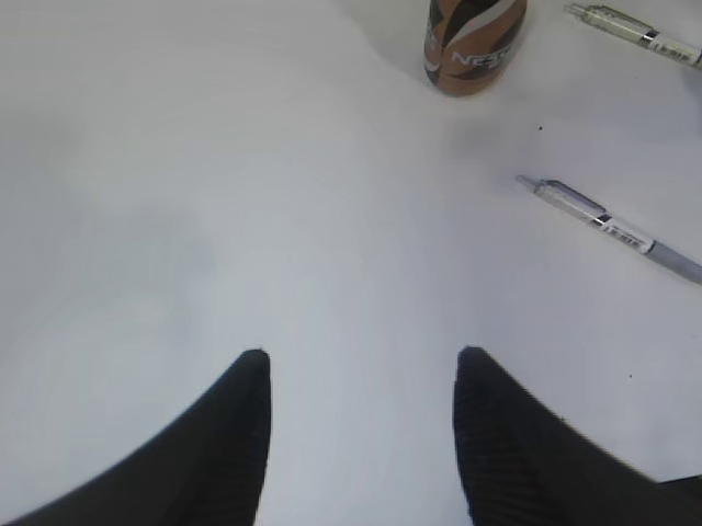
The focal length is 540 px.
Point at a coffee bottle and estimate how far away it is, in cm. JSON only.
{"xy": [473, 44], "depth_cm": 31.5}
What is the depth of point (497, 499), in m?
0.092
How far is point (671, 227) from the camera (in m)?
0.370
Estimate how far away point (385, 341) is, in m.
0.372
